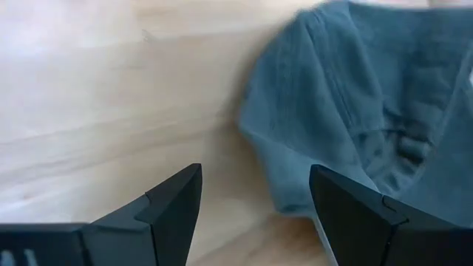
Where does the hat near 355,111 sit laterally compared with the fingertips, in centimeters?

right: 7.7 cm

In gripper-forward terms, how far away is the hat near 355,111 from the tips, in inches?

3.0 in

